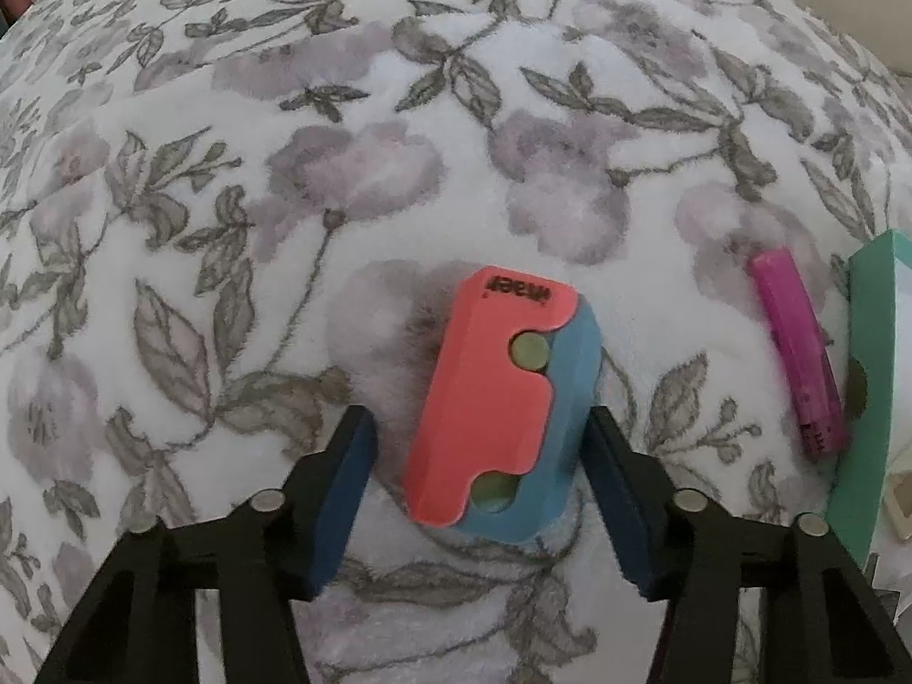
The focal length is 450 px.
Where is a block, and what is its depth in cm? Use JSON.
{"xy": [500, 406], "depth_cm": 10.6}
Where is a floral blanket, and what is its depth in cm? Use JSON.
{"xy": [303, 182], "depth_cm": 14.9}
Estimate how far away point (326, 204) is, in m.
0.147
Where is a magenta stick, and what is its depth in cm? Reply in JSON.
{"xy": [796, 355], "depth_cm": 12.8}
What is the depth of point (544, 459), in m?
0.103
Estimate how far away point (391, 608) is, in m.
0.106
